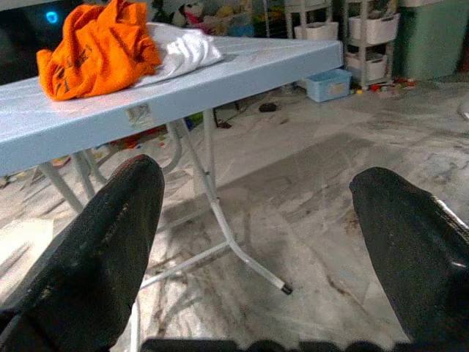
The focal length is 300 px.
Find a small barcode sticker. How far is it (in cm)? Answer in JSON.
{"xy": [141, 119], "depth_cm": 41.4}
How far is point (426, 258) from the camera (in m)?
0.065
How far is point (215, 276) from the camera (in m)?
1.048
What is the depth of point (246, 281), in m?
1.003
